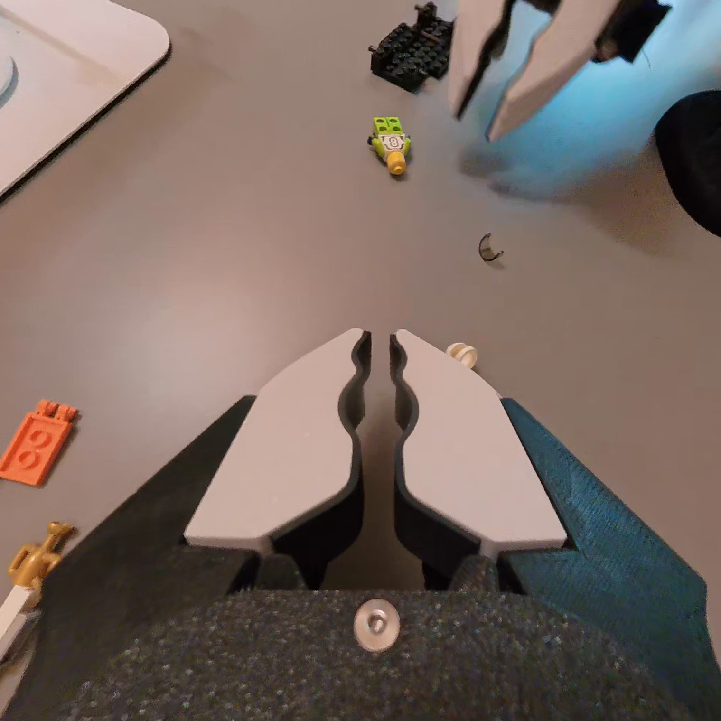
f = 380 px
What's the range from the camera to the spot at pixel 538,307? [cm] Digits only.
19.6

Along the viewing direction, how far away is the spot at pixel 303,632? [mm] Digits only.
49

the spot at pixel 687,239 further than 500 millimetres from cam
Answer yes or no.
No

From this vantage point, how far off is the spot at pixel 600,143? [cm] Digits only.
24.8

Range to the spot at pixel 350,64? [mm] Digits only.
262

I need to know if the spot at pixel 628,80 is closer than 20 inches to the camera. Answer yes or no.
Yes

